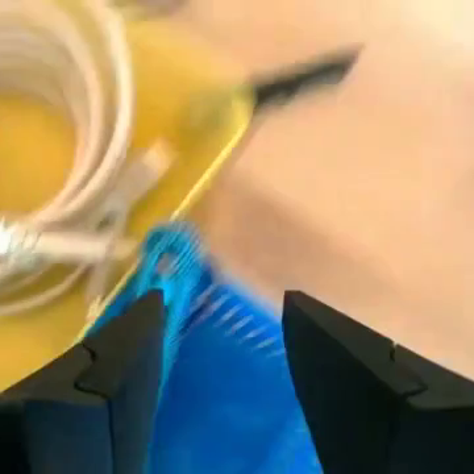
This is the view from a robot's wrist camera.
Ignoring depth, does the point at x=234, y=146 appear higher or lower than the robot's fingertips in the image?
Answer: higher
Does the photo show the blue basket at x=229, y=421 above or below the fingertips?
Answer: below
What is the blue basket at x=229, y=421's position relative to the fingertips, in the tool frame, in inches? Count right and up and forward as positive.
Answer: [+0.4, -4.3, +2.8]
